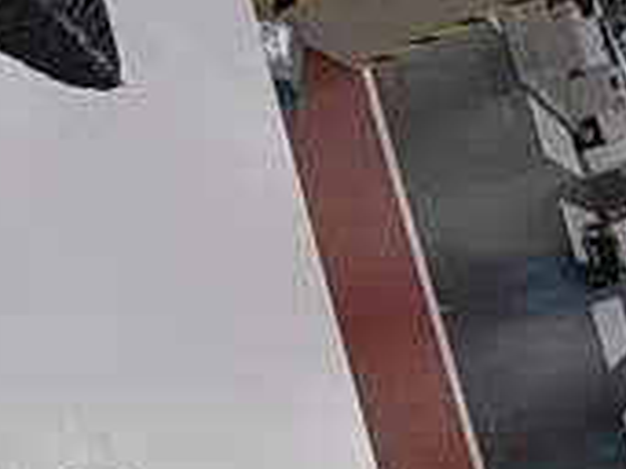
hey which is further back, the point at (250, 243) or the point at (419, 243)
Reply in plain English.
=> The point at (419, 243) is the more distant one.
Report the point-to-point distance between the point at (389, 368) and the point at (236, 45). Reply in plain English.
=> approx 213.5 cm
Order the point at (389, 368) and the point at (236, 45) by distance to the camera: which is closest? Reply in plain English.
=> That would be the point at (236, 45).
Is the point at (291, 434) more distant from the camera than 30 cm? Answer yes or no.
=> yes
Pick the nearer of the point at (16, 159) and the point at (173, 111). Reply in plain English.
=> It's the point at (16, 159).
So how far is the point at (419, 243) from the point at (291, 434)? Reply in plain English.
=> About 279.8 cm apart.
